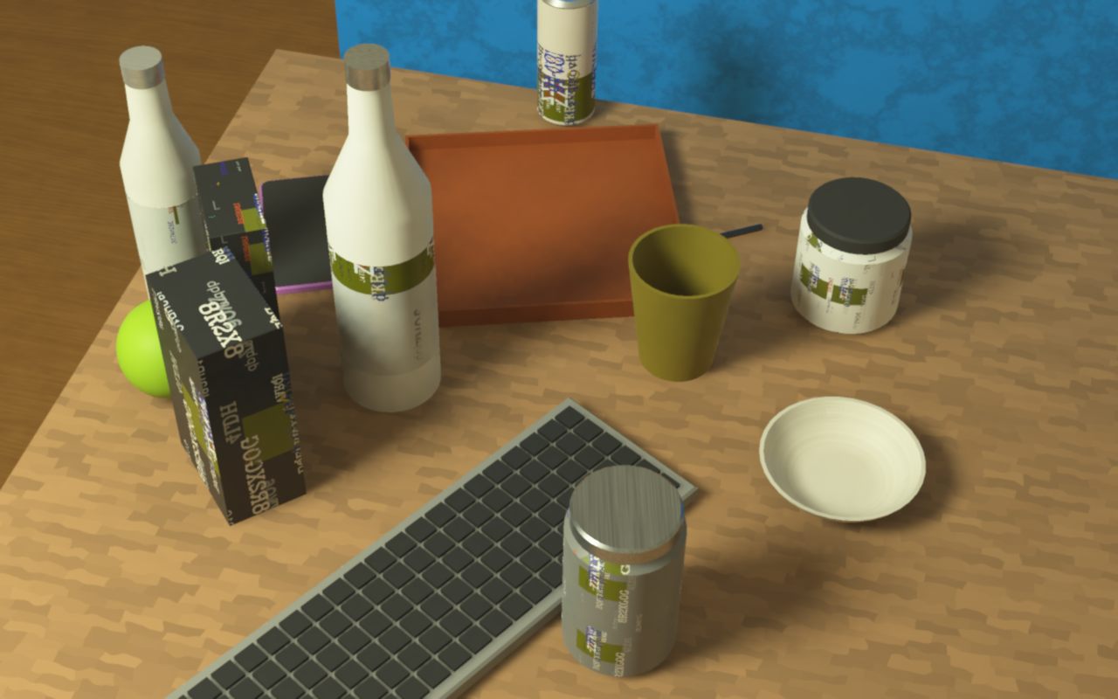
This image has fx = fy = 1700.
Q: From the camera, how far is the box at [228, 383]? In meters, please. Leave out the unit.
A: 1.126
Q: Find the distance between the bottle at [382, 249] and the camera. In meters, please. Leave out the unit.
A: 1.183
Q: I want the one farther from the camera, pixel [274, 648] or pixel [11, 75].
A: pixel [11, 75]
